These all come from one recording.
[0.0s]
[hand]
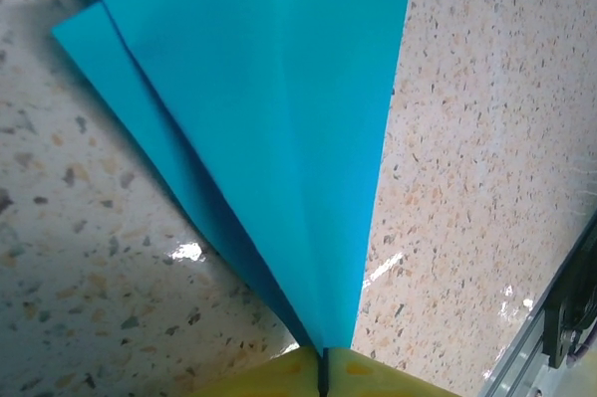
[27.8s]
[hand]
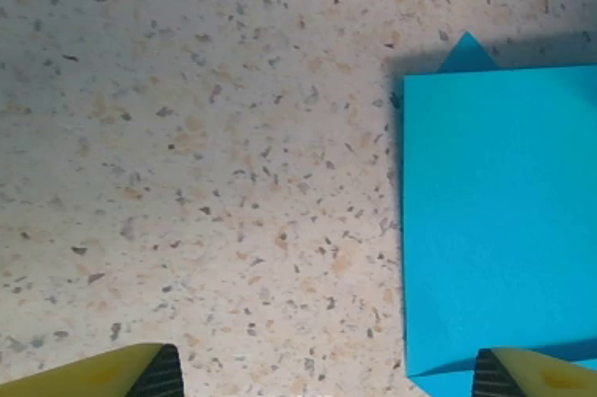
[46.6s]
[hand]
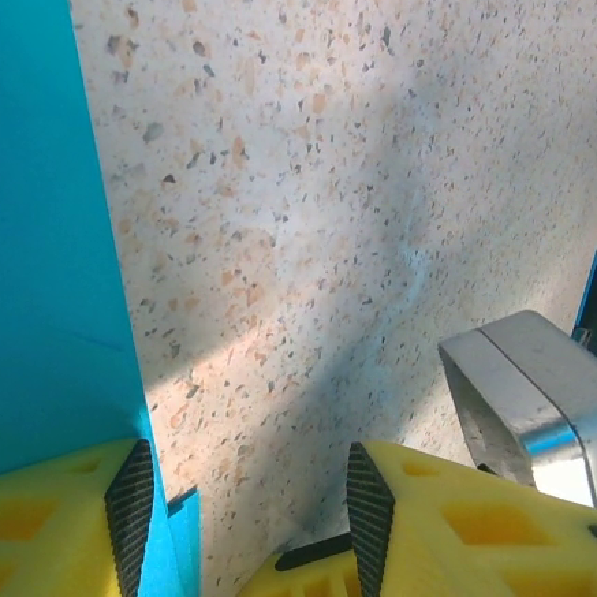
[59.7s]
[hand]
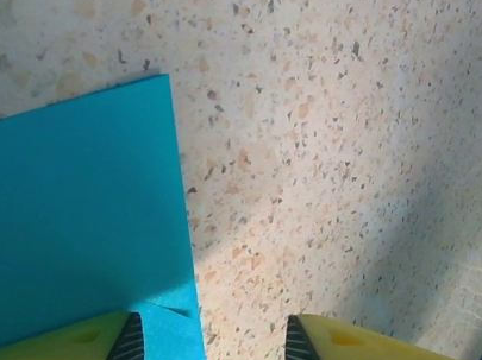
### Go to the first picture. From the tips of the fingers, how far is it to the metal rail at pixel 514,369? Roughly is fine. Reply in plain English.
The gap between the jaw tips and the metal rail at pixel 514,369 is about 0.21 m.

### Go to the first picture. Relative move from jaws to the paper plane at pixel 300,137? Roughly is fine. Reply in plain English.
The end effector reaches the paper plane at pixel 300,137 with its fingertips after moving 0.01 m to the left, 0.05 m up and 0.02 m forward.

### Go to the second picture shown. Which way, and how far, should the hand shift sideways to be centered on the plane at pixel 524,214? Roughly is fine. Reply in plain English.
The side offset from the fingertips to the plane at pixel 524,214 works out to 0.06 m to the right.

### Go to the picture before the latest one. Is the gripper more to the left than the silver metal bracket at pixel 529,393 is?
yep

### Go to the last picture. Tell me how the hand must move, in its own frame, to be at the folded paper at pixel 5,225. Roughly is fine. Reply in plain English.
To bring the fingertips to the folded paper at pixel 5,225, the gripper must move 0.03 m to the left, 0.03 m up and 0.01 m back.

